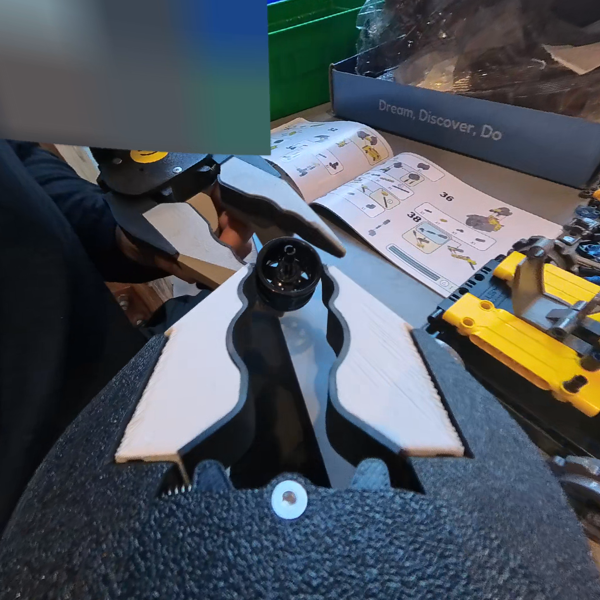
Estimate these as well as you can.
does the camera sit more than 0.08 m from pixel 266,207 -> yes
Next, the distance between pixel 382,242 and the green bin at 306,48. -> 33.2 cm
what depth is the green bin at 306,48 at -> 41.8 cm
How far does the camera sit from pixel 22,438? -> 15.9 cm
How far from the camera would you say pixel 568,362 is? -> 14.8 cm
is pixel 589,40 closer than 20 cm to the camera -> no
